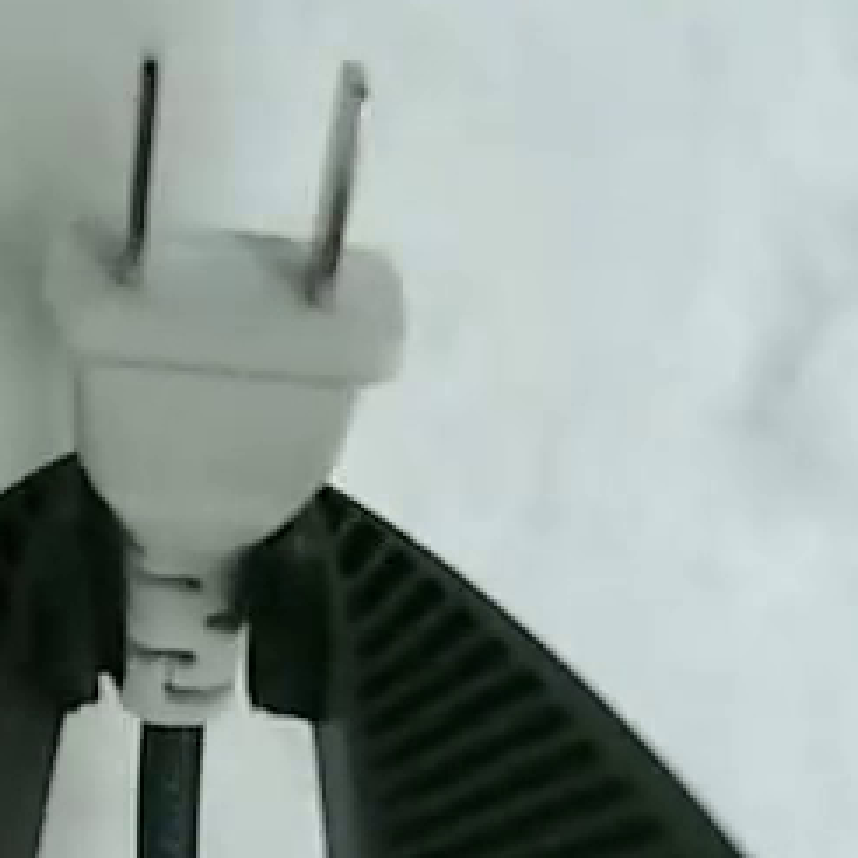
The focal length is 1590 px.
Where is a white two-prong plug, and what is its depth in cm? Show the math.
Position in the image: (222, 344)
Opposite edges: (77, 410), (397, 351)
Size in pixels = √((397 − 77)² + (410 − 351)²) = 325 px
Actual size ≈ 2.4 cm
Distance = focal length × actual size / size in pixels = 1590 × 2.4 / 325 = 11.7 cm
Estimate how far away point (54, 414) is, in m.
0.15
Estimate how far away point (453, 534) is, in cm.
15.4
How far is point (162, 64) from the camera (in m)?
0.14
